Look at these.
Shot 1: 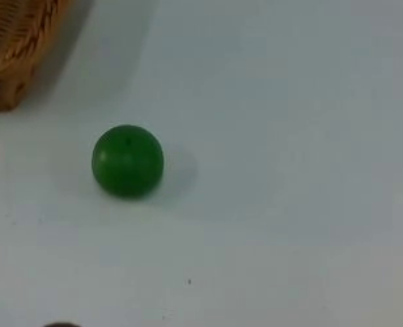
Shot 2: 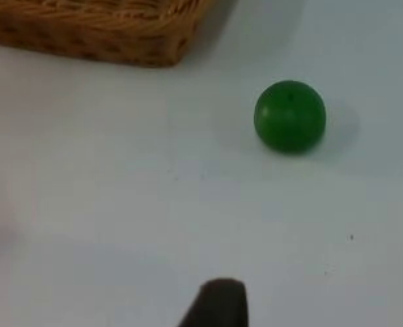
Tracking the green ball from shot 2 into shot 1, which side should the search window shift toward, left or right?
left
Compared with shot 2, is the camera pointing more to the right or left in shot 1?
right
